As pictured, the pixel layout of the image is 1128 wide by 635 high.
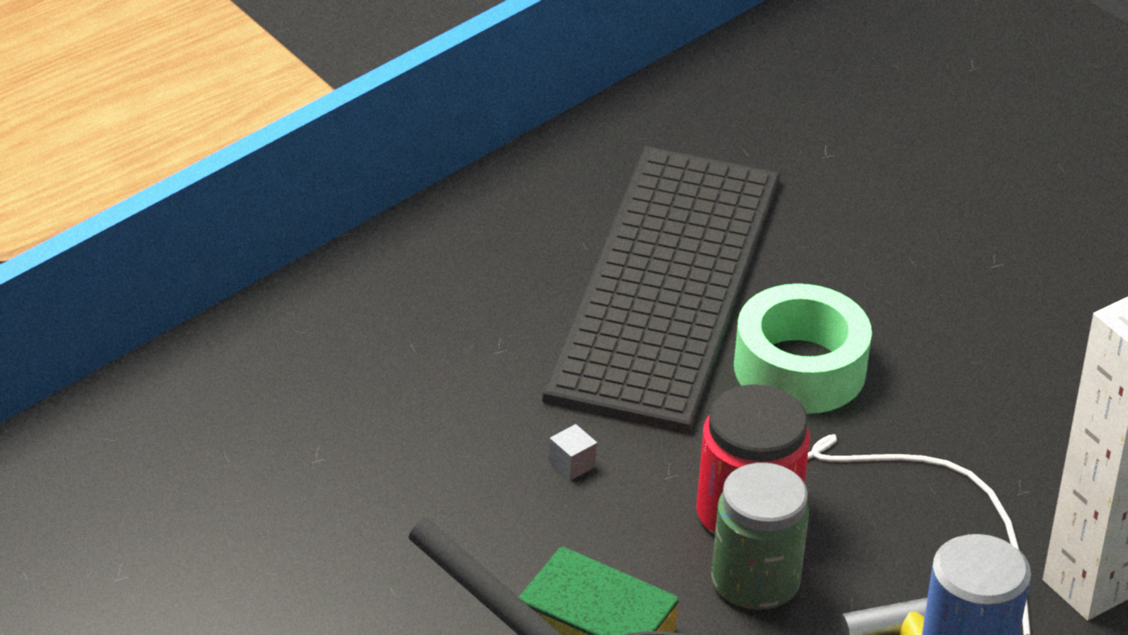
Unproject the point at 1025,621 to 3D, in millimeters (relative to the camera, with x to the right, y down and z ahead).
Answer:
(371, 245, 2763)

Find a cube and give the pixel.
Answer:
(572, 452)

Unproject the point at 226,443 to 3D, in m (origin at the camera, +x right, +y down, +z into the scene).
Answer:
(-0.284, 0.106, 2.887)

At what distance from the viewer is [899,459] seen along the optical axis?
290.4 cm

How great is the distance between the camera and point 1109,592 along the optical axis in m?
2.77

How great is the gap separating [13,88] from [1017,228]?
1.04 m

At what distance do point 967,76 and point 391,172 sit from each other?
594mm

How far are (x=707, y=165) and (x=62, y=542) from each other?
0.74 m

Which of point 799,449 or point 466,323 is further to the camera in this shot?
point 466,323

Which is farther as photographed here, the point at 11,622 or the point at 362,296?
the point at 362,296

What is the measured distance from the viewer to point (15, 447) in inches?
113.07

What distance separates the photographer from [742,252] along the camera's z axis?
10.114 feet

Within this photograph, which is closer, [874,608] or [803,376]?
[874,608]

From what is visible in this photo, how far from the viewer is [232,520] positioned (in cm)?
281.8

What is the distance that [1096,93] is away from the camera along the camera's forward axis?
10.854 feet

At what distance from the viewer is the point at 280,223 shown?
3028 mm

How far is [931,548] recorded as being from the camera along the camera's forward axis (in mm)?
2828

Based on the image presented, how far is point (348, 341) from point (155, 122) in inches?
21.47
